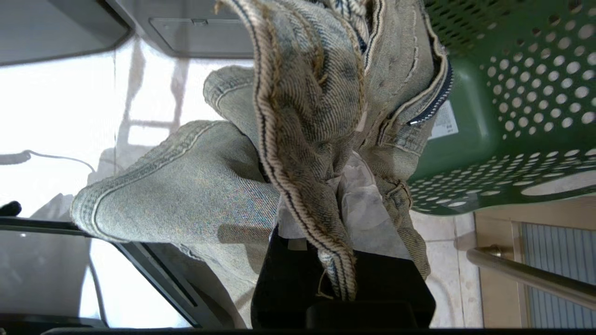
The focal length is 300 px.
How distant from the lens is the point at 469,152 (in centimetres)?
58.8

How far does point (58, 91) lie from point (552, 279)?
2.791ft

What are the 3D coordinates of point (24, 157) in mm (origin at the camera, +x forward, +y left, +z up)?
(579, 529, 18)

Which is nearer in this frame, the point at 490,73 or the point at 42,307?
the point at 42,307

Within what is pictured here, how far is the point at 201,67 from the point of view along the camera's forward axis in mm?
601

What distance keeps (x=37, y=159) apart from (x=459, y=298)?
2.858ft

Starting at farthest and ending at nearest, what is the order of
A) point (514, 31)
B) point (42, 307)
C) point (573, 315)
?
point (514, 31) > point (573, 315) > point (42, 307)

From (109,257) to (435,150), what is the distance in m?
0.561

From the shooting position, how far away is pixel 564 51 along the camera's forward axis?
43.1 centimetres

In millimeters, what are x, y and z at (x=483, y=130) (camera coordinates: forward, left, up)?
(588, -363, 71)

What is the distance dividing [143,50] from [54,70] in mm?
179

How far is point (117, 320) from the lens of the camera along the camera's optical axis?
0.334 m

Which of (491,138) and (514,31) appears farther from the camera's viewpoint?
(491,138)

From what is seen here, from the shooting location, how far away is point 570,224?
0.375 meters

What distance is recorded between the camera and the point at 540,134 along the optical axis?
489mm

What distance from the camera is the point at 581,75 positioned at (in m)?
0.421

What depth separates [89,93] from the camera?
1.947 feet
